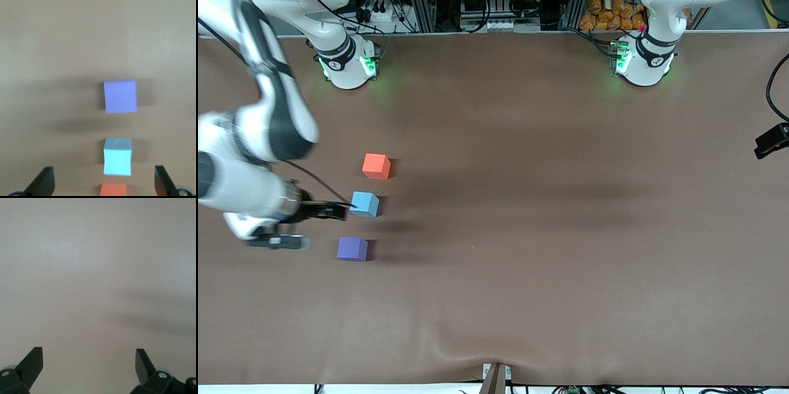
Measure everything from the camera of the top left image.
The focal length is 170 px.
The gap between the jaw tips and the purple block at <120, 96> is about 18.7 centimetres.
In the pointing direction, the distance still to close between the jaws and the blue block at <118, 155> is 18.9 centimetres.
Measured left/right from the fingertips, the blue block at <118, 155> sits 1.8 centimetres right.
